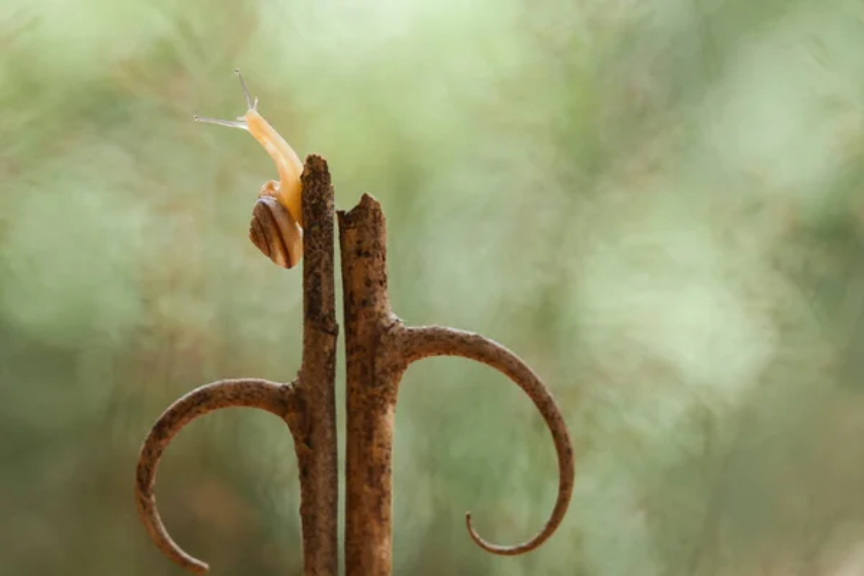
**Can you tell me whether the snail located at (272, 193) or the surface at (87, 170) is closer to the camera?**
the snail located at (272, 193)

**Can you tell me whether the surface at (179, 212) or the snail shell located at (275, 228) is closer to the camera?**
the snail shell located at (275, 228)

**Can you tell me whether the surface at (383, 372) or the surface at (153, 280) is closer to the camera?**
the surface at (383, 372)

